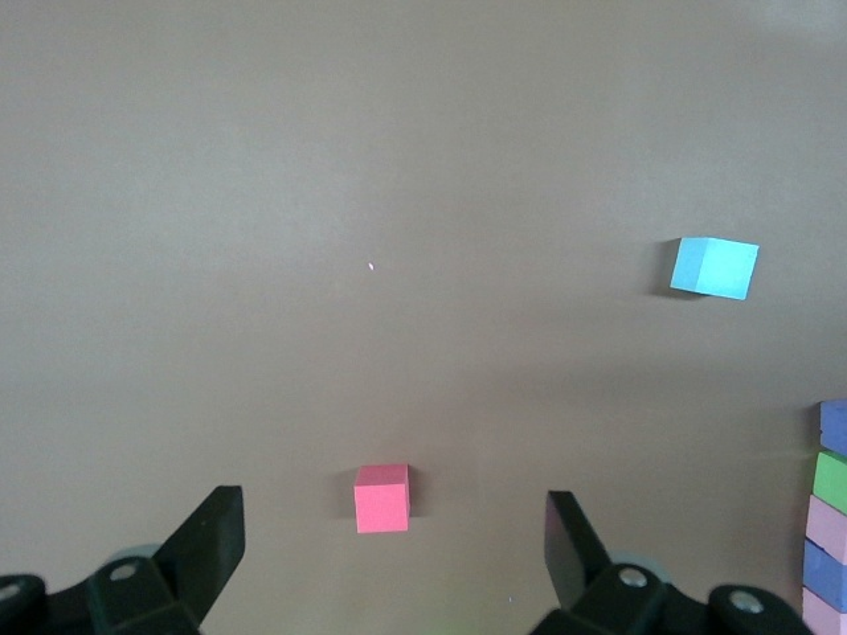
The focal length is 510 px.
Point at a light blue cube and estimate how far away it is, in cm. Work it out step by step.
Position in the image: (712, 265)
Endpoints: (710, 294), (719, 239)
Apparent size = sqrt((719 - 710)^2 + (294 - 239)^2) = 56 px
Real size: about 6.0 cm
Distance = focal length * real size / apparent size = 510 * 6.0 / 56 = 54.6 cm
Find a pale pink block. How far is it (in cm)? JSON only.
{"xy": [827, 523], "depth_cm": 64.0}
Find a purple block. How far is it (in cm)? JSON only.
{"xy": [825, 574], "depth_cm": 64.9}
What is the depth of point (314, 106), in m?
0.59
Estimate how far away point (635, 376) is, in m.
0.64
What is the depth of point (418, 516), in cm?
66.8
